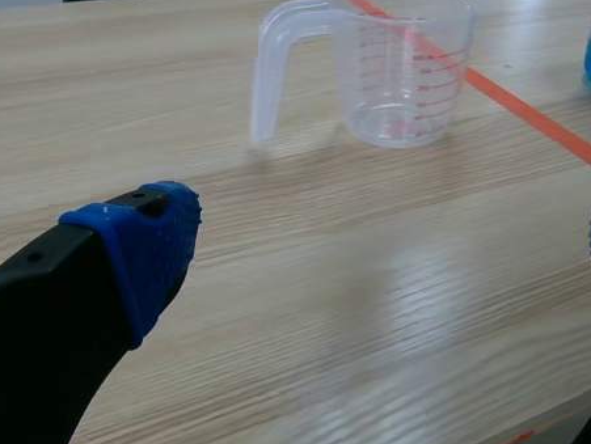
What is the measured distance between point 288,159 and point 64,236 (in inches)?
9.57

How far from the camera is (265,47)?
0.983 ft

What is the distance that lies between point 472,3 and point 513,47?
0.198m

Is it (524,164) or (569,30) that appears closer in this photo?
(524,164)

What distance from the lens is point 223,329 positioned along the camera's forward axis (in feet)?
0.736

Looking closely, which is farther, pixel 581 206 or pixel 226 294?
pixel 581 206

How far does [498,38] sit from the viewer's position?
0.485 meters

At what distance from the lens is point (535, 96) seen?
1.268 feet

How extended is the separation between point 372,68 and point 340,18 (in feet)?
0.107

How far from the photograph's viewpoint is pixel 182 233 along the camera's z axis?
0.364 ft

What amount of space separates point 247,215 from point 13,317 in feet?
0.693

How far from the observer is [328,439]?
183 mm

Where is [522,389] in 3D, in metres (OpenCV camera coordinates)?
(0.088, 0.065, 0.193)

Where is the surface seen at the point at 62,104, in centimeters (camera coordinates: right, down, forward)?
(-17.1, -8.7, 39.5)

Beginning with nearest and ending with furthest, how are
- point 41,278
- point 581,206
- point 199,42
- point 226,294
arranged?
point 41,278 < point 226,294 < point 581,206 < point 199,42

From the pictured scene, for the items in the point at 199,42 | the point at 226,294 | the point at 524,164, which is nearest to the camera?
the point at 226,294

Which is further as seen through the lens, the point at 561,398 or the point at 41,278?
the point at 561,398

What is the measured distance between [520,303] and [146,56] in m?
0.380

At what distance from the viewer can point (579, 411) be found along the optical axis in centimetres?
19.0

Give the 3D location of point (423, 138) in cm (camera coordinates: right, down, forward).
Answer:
(8.2, -5.3, 32.2)

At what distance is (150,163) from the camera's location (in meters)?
0.328

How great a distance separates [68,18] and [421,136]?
1.363 feet

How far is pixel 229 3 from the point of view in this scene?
58.2cm
